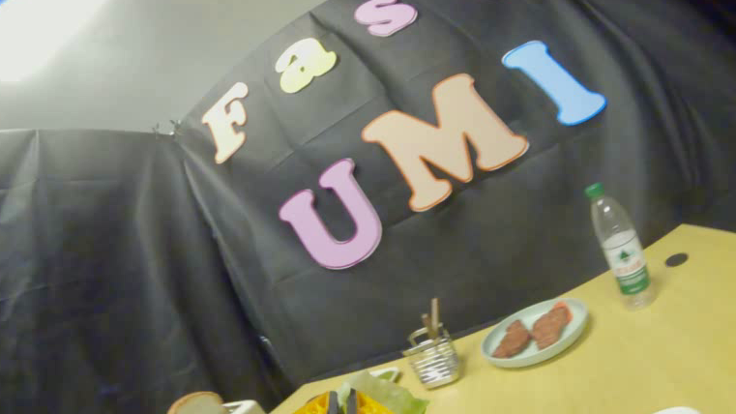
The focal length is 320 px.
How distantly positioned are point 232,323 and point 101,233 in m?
0.603

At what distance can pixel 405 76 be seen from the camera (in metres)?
0.934

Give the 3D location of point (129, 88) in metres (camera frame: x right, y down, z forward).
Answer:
(-1.212, -0.825, 1.215)

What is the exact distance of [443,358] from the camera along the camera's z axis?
516 mm

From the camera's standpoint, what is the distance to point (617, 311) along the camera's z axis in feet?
1.345

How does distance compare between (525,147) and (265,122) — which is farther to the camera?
(265,122)

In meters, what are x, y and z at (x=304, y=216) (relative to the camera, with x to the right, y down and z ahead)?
(-0.216, 0.032, 1.069)

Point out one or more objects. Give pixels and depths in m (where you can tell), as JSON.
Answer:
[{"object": "small wire basket", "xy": [434, 358]}, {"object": "plate", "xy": [533, 334], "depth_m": 0.493}, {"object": "wooden counter", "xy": [690, 337]}, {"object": "water bottle", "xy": [621, 247]}]

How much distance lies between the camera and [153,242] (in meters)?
0.930

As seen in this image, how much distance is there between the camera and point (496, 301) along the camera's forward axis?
810mm

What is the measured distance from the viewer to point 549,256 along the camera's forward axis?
2.486ft

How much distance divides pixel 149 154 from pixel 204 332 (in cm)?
96.4

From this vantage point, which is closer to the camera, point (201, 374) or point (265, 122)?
point (201, 374)

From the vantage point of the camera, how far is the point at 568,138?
0.740 meters

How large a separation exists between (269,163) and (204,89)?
2.451ft

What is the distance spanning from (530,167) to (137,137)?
1592 mm

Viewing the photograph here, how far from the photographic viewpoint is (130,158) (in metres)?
1.089

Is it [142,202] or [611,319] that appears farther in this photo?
[142,202]
